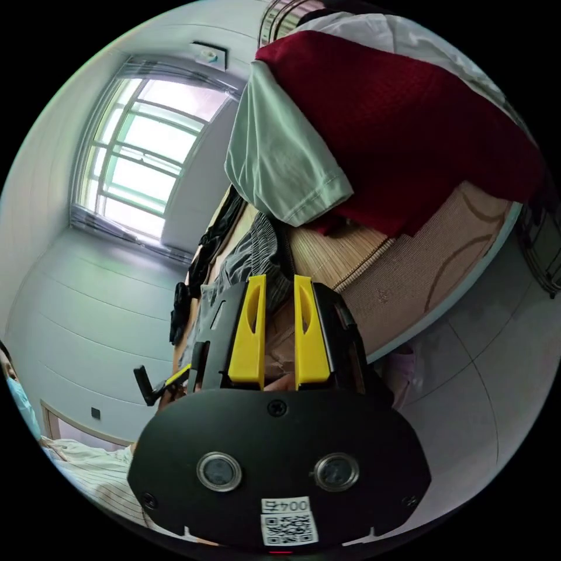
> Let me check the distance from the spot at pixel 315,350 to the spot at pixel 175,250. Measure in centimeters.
approx 314.6 centimeters
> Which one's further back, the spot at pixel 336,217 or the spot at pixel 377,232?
That would be the spot at pixel 336,217.
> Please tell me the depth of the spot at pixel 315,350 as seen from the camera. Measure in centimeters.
Close to 6.9 centimeters.
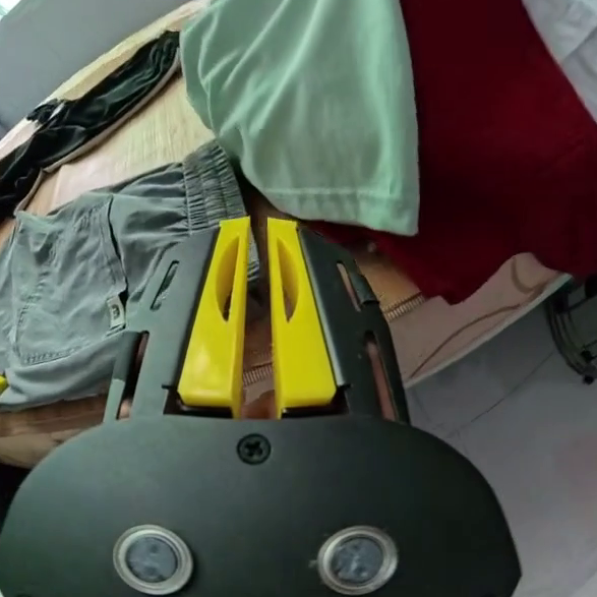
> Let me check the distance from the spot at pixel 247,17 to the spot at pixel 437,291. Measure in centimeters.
approx 29.5 centimeters
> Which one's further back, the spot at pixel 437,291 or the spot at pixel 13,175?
That would be the spot at pixel 13,175.
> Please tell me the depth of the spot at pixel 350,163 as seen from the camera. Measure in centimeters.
Close to 18.6 centimeters.
